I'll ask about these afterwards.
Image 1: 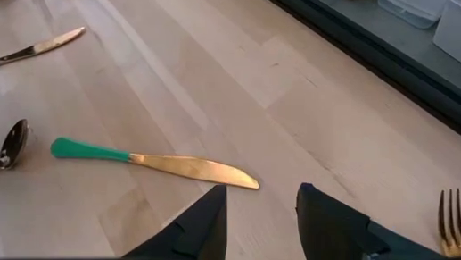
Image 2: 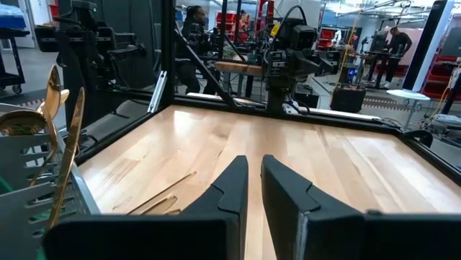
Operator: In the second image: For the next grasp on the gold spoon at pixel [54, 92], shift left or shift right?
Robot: left
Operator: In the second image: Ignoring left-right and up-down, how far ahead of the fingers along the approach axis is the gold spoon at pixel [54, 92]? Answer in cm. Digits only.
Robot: 14.5
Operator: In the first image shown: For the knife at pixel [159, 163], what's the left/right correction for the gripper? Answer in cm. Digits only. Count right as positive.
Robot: -8.2
